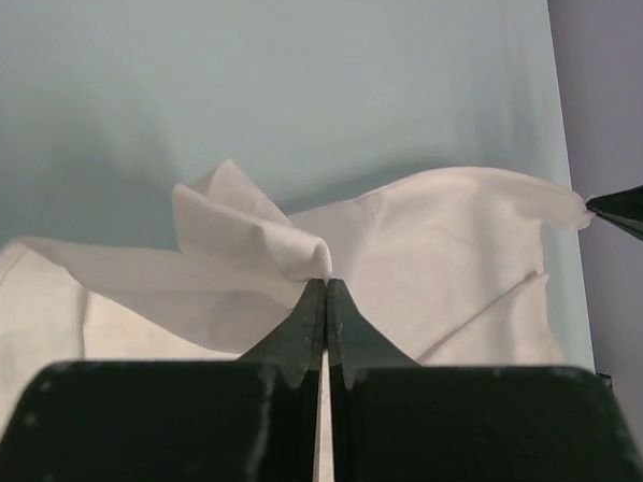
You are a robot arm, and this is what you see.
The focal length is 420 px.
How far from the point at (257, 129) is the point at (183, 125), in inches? 2.3in
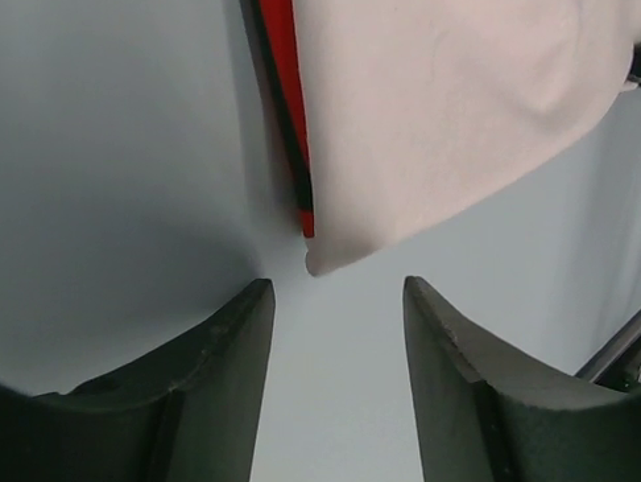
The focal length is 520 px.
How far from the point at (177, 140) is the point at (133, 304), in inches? 1.6in
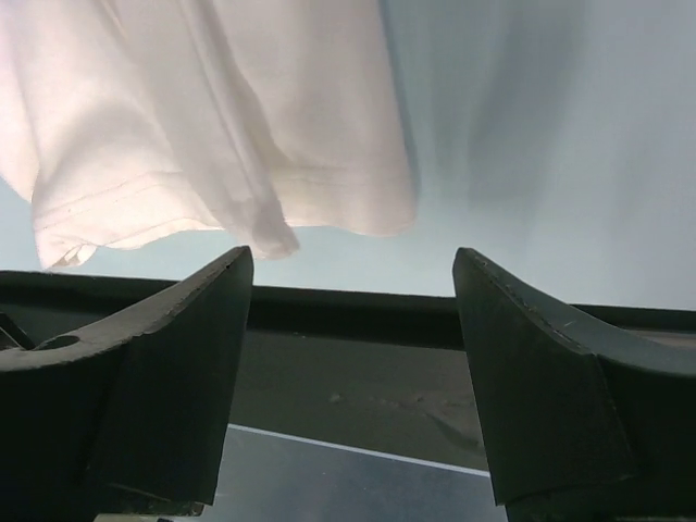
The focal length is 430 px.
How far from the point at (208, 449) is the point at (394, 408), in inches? 5.2in
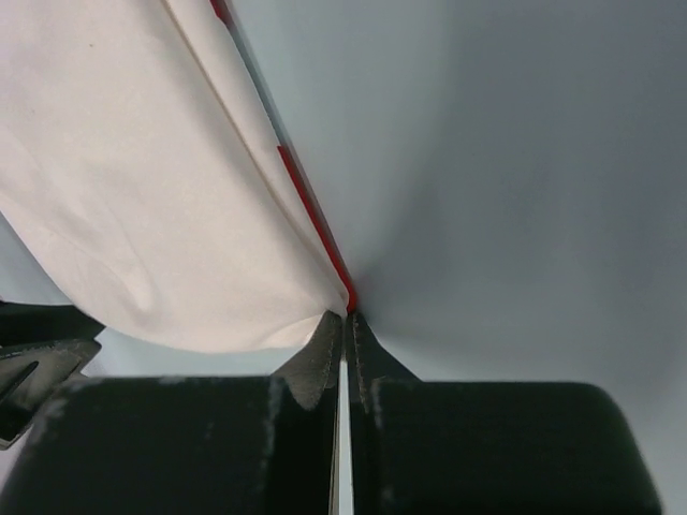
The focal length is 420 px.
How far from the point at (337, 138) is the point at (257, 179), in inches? 1.3in
